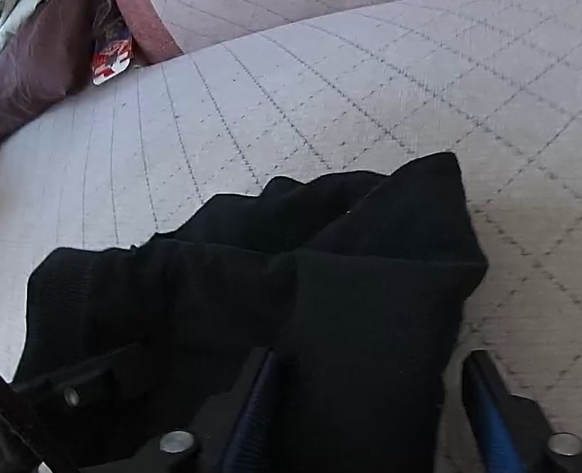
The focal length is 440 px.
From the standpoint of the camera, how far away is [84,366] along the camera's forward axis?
0.139 metres

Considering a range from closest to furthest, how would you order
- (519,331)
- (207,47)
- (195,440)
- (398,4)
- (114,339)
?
(195,440), (519,331), (114,339), (398,4), (207,47)

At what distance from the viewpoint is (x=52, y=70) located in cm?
47.3

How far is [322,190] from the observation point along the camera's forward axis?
0.559 ft

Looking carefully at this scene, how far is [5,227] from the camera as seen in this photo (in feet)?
1.385

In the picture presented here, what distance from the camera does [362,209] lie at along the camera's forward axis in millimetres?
147

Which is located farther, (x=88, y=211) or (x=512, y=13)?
(x=88, y=211)

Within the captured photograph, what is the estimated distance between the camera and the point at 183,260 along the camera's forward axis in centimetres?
15.7

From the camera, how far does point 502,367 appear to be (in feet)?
0.426

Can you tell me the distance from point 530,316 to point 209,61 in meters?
0.363

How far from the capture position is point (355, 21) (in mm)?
315

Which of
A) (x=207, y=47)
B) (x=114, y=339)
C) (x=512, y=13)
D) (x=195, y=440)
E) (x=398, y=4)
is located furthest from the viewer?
(x=207, y=47)

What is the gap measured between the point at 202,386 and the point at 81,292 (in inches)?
2.55

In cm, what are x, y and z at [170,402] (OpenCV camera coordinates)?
(-4.5, 5.8, 14.4)

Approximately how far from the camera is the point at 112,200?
316 mm

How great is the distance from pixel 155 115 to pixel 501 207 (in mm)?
309

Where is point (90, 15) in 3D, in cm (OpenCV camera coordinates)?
(-27.6, -28.6, 48.0)

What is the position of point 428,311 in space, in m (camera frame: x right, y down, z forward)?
(0.036, 0.020, 0.110)

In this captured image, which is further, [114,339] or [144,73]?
[144,73]

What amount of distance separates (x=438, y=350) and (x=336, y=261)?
0.130 ft

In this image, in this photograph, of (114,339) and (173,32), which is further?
(173,32)

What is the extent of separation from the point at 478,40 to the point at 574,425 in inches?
8.73

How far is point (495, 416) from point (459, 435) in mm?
51
